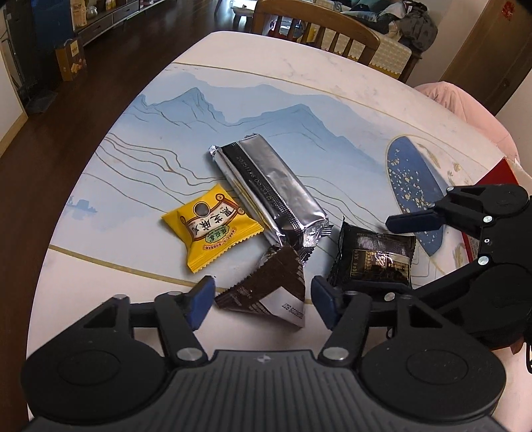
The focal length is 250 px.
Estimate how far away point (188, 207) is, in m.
0.167
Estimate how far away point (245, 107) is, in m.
0.265
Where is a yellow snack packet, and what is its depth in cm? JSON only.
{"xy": [209, 224], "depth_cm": 16.4}
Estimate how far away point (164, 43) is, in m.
1.696
